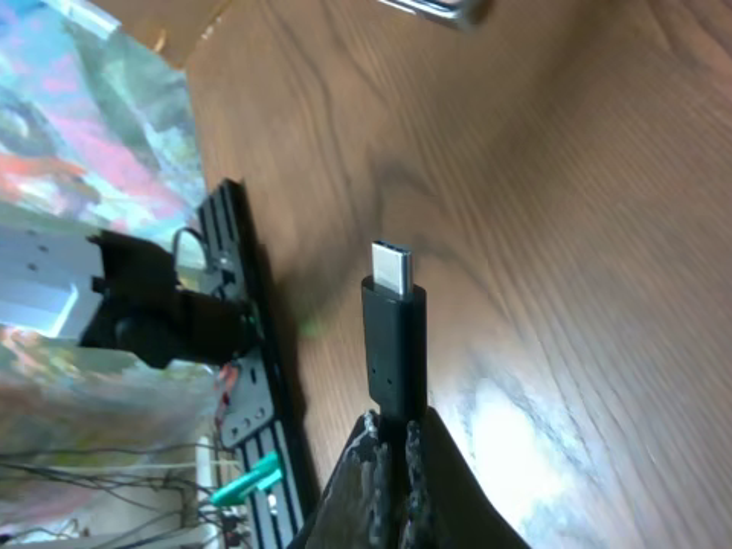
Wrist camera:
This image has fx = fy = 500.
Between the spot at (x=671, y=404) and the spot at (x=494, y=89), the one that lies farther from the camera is the spot at (x=494, y=89).
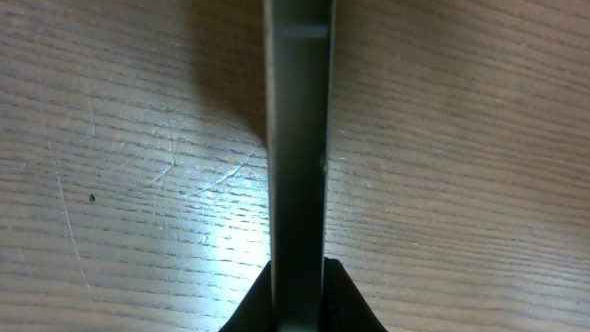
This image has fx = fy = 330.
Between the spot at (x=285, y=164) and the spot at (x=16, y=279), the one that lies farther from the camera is the spot at (x=16, y=279).
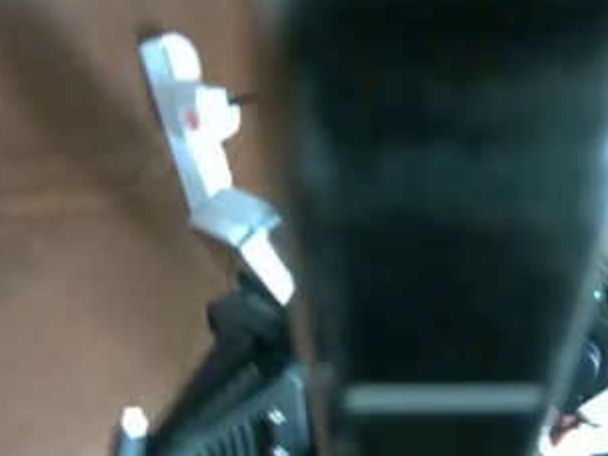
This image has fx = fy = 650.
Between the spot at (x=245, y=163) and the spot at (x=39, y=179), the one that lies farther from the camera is the spot at (x=245, y=163).
